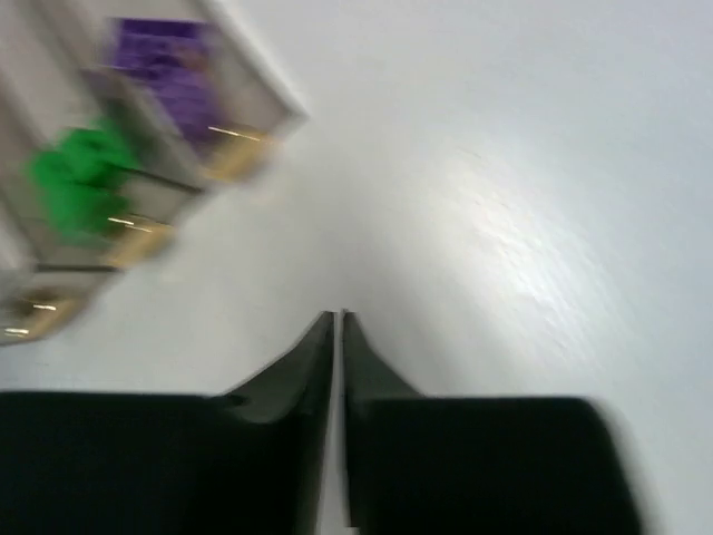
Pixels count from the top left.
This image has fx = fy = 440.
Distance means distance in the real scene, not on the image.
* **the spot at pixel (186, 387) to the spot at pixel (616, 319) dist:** 25.6 centimeters
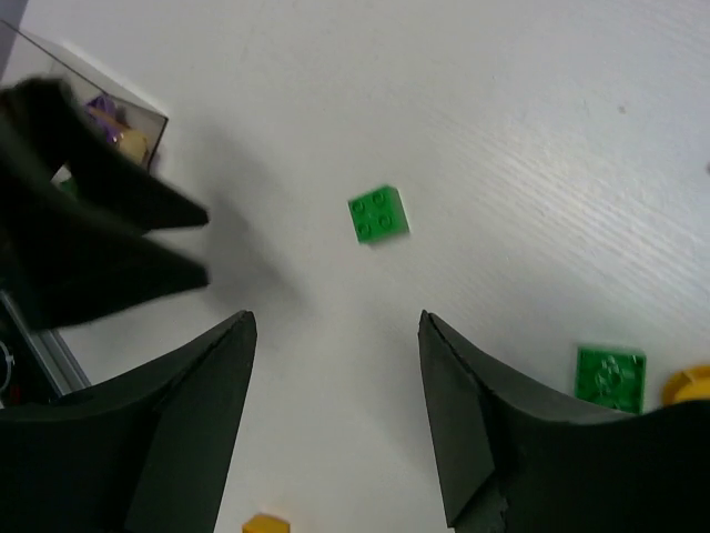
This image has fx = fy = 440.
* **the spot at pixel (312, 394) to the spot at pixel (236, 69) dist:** 28.5 centimeters
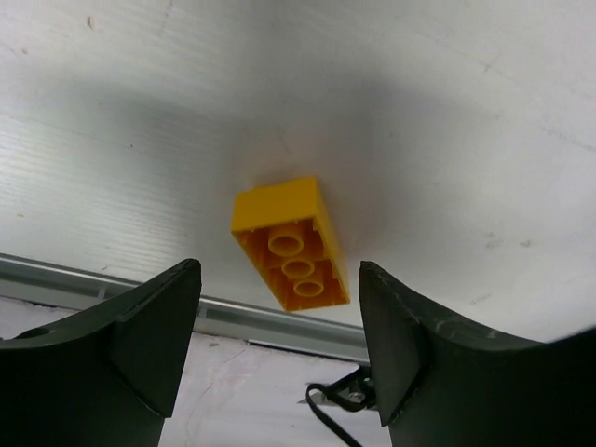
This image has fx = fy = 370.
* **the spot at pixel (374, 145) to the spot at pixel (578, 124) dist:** 6.7 centimeters
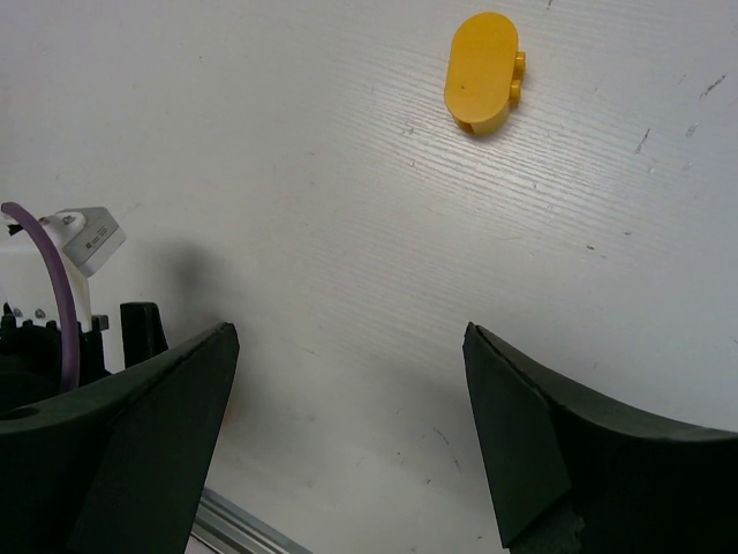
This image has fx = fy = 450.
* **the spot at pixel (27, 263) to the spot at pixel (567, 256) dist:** 32.5 centimeters
